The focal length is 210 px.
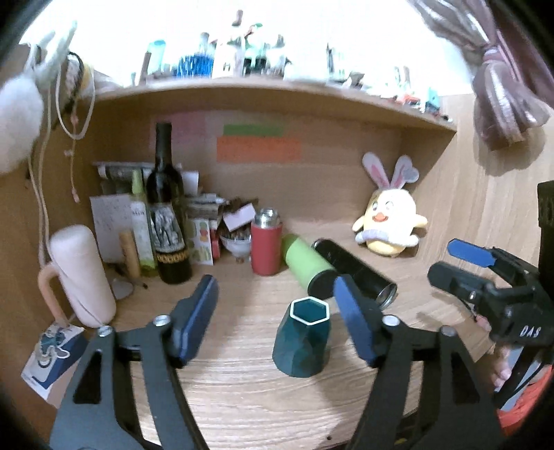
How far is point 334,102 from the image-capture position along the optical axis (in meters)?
0.327

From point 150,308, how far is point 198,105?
404 millimetres

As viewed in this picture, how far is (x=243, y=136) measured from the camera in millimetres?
477

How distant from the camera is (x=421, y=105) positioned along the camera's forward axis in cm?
36.4

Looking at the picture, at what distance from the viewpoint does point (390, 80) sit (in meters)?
0.416

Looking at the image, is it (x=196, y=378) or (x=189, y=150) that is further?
(x=189, y=150)

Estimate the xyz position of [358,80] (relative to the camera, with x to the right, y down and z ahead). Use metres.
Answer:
(0.130, -0.228, 0.264)

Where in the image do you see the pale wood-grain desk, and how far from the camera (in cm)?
(242, 387), 19.2 cm

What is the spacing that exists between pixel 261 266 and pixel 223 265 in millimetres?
94

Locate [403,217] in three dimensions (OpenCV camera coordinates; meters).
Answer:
(0.310, -0.016, 0.456)

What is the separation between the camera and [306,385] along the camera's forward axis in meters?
0.199

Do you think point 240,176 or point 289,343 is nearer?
point 289,343

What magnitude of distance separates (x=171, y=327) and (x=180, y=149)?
49.1cm

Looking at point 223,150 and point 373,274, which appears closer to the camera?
point 373,274

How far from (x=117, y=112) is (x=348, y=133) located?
0.565 m

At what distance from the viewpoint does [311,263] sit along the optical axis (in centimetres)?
36.5

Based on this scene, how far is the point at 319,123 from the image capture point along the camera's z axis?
1.614 ft

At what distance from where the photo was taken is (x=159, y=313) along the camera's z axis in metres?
0.287
